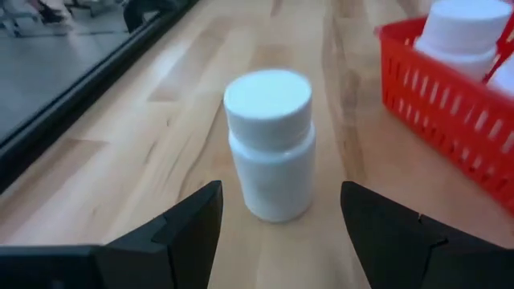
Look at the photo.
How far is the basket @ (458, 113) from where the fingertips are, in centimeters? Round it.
10
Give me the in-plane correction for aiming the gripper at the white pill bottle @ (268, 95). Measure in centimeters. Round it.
left: 1, then up: 4
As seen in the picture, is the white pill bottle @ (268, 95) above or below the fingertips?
above
